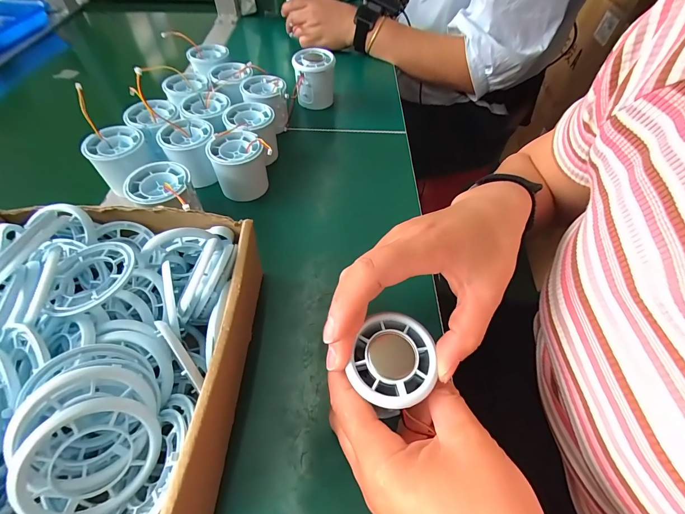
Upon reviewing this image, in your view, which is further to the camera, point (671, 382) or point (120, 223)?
point (120, 223)

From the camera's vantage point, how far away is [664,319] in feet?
0.544

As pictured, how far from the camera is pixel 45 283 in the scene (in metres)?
0.196

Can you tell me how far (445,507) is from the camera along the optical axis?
14.1cm

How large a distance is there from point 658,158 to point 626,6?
0.978 metres

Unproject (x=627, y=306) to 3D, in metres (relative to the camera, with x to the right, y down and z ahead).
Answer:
(0.163, 0.028, 0.185)

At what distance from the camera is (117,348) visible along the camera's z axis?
0.179 meters

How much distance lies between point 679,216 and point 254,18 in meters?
0.790

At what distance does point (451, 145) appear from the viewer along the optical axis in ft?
2.392

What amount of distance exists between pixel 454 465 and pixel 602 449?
0.348 ft

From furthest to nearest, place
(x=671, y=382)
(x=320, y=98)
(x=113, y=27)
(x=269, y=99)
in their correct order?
(x=113, y=27) > (x=320, y=98) > (x=269, y=99) > (x=671, y=382)

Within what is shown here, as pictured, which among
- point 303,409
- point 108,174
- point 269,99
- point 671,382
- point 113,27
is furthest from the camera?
point 113,27

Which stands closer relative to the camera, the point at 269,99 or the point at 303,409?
the point at 303,409

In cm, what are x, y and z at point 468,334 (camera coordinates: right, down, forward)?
(7.4, 4.6, 19.0)

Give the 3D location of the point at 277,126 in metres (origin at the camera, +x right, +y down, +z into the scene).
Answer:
(-0.084, -0.169, 0.419)

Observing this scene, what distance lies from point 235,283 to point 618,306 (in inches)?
9.09

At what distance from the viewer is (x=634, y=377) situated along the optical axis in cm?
17.7

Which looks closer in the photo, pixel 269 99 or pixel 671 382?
pixel 671 382

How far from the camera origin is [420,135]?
28.00 inches

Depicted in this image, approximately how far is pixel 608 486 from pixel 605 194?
181 mm

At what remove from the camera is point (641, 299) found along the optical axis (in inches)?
6.99

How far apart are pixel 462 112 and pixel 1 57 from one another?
844 millimetres

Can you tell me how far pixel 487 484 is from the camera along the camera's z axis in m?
0.146
